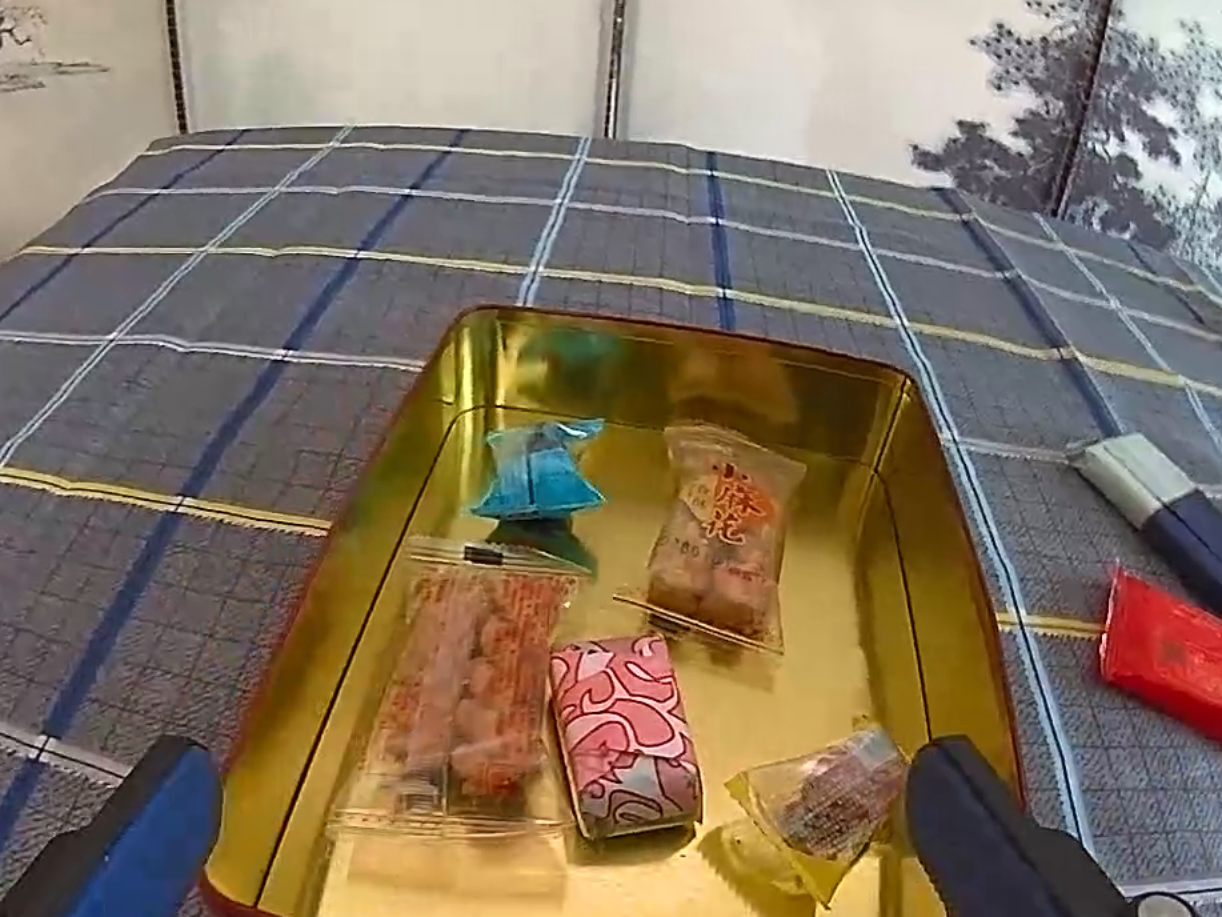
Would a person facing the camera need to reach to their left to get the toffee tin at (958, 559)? Yes
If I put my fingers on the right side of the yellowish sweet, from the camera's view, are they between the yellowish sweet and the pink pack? No
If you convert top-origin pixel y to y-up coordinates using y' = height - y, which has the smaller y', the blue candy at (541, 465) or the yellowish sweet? The yellowish sweet
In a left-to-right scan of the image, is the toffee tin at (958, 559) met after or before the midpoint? After
